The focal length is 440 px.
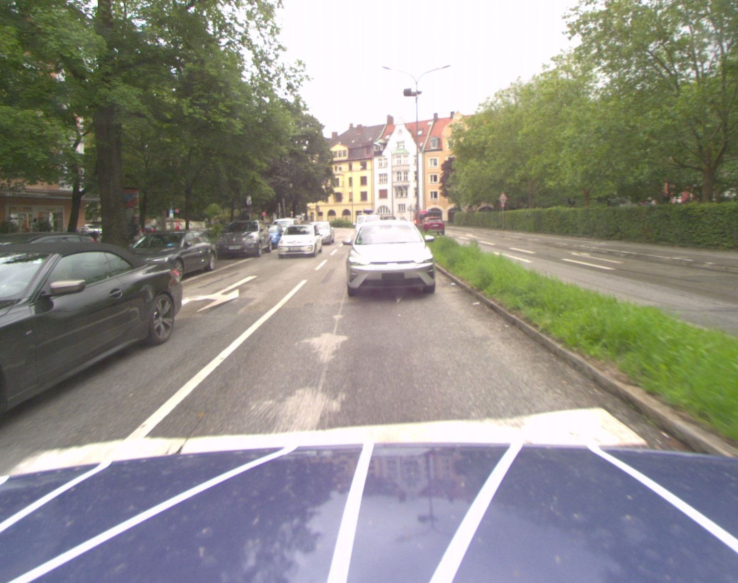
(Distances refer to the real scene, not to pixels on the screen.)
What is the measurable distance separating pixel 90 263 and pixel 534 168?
143ft

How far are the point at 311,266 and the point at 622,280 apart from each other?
1003 cm

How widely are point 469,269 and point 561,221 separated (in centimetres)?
2238

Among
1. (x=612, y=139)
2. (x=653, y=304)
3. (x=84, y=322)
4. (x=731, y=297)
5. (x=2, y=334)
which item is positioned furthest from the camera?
(x=612, y=139)

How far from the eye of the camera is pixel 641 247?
2031 centimetres

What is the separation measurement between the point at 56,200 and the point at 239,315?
38002 mm

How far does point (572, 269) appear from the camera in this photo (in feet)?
46.6

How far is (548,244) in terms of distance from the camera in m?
24.6

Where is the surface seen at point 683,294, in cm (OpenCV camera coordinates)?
(680, 3, 958)

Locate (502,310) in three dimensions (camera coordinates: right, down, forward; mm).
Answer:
(2106, 278, 7067)

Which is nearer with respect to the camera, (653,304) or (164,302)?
(164,302)

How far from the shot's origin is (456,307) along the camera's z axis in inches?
328

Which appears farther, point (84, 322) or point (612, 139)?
point (612, 139)

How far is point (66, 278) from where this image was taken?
478cm

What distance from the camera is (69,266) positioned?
4.54 meters

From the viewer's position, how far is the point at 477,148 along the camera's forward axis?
5554 cm

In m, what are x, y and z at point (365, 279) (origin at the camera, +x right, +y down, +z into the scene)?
(-0.07, -0.28, 8.76)

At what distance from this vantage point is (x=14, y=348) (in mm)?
3526

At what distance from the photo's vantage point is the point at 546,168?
1416 inches

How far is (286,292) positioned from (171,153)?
21579 mm

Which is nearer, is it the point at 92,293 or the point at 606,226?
the point at 92,293

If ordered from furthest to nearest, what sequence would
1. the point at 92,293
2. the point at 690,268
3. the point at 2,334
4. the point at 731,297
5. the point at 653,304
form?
the point at 690,268, the point at 731,297, the point at 653,304, the point at 92,293, the point at 2,334

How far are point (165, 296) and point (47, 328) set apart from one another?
80.7 inches
